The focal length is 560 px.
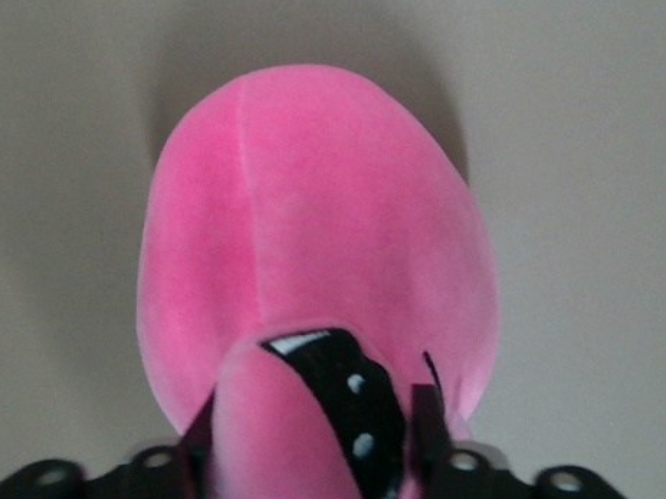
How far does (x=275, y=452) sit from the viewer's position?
0.120 m

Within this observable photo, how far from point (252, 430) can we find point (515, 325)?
183 mm

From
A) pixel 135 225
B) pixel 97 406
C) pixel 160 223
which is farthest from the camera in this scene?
pixel 97 406

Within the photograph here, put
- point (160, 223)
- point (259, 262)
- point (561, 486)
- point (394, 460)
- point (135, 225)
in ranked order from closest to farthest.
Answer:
point (561, 486), point (394, 460), point (259, 262), point (160, 223), point (135, 225)

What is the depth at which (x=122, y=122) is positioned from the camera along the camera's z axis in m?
0.239

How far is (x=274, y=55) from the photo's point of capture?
0.218m

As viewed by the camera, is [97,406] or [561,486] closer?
[561,486]

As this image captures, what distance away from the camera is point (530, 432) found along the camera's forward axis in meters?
0.304

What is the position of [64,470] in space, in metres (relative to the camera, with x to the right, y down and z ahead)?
(-0.055, 0.045, 0.118)

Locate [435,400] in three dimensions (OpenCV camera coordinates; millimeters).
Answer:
(27, 40, 149)

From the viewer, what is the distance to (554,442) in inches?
12.06

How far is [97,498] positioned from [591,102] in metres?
0.211

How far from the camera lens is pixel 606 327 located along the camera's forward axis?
0.267 metres

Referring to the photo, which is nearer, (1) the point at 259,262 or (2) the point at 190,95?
(1) the point at 259,262

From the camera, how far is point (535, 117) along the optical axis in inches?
8.66

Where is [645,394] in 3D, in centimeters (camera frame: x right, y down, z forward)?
(16.4, 7.6, 28.6)

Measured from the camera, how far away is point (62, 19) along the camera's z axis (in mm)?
220

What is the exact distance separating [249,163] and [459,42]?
0.102 m

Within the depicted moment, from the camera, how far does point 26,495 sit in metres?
0.110

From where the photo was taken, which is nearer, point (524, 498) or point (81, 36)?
point (524, 498)

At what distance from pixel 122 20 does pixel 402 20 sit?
109 millimetres

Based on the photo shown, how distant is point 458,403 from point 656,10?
16.1 centimetres

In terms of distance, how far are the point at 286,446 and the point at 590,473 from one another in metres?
0.062
